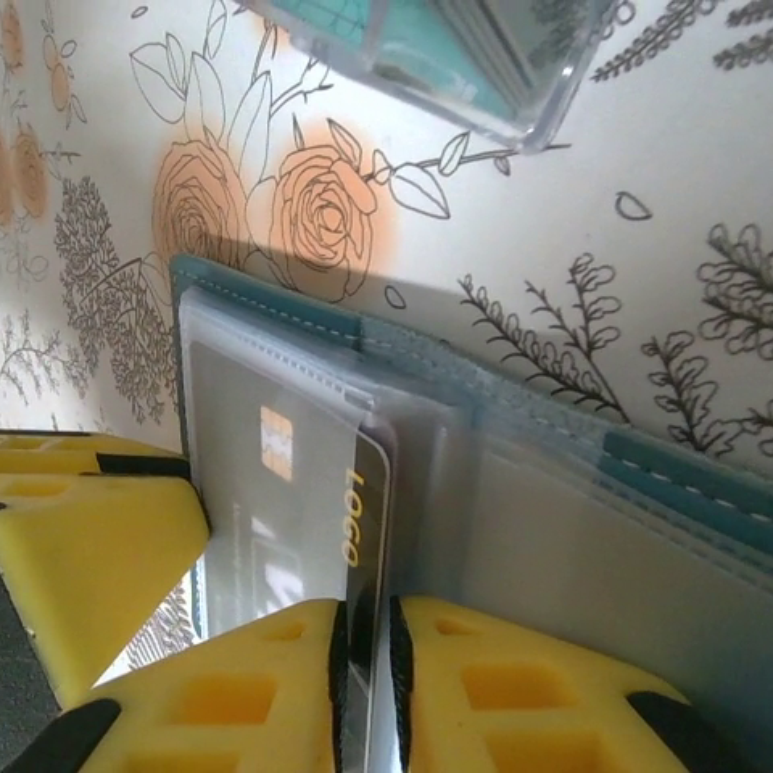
Input: In this wrist-cam shot, is the card holder at pixel column 649, row 554 on the left or the right side of the fingers?
Output: I'm going with right.
Input: up/down in my cam frame to face the card holder at pixel column 649, row 554
Output: Up, toward the card holder at pixel column 649, row 554.
